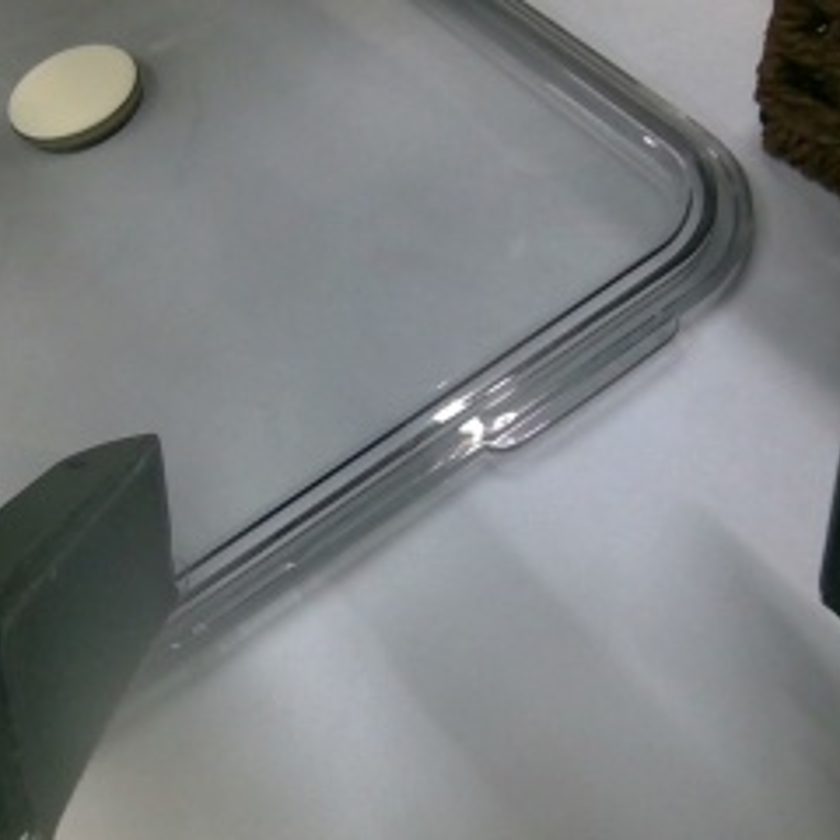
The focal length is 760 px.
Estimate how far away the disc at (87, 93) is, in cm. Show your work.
Actual size ≈ 3.5 cm
Endpoints: (11, 124), (137, 74)
Apparent size = sqrt((137 - 11)^2 + (124 - 74)^2) = 136 px
Depth = focal length * actual size / apparent size = 760 * 3.5 / 136 = 19.6 cm
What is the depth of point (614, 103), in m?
0.168
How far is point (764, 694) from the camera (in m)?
0.109
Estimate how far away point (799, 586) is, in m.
0.115
